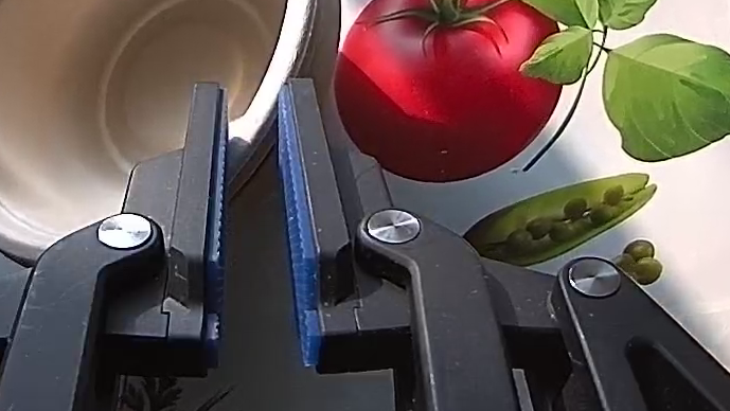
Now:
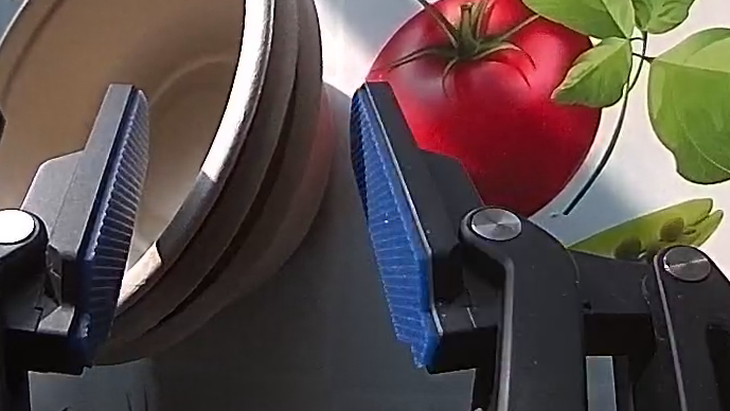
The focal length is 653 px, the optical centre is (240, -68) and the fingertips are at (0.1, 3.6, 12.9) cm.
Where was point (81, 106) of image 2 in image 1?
[64, 32]
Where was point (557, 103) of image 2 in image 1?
[524, 75]
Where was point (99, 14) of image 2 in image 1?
out of view
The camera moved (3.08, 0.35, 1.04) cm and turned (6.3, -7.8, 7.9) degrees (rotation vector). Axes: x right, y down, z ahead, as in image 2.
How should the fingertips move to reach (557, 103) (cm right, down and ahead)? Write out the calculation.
In image 1: (524, 75)
Lens distortion: significant, but it mostly cancels in the depth
Without the rotation = (524, 75) rotated by (-6.3, 7.8, -7.9) degrees = (672, 115)
Parallax in x = 672 - 557 = 115 px
Pixels from centre = 672 - 240 = 432 px
Depth = (focal length * move right - pixels from centre * move ahead) / parallax = (653 * 3.08 - 432 * 1.04) / 115 = (2011.24 - 449.28) / 115 = 1561.96 / 115 = 13.6 cm
Right of the camera: about 7.4 cm
Down from the camera: about 4.0 cm
From the fingertips = (right, down, depth) - fingertips = (7.4, 4.0, 13.6) - (0.1, 3.6, 12.9) = (7.3, 0.4, 0.7) cm
Is that point where the fingertips would close? no
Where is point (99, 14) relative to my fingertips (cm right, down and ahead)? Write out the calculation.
In image 1: out of view, so can't triangulate
Depth by eye: about 21.6 cm
Right of the camera: about -4.8 cm
Down from the camera: about 2.8 cm
From the fingertips = (right, down, depth) - fingertips = (-4.8, 2.8, 21.6) - (0.1, 3.6, 12.9) = (-4.9, -0.8, 8.7) cm
Is that point where the fingertips would close? no
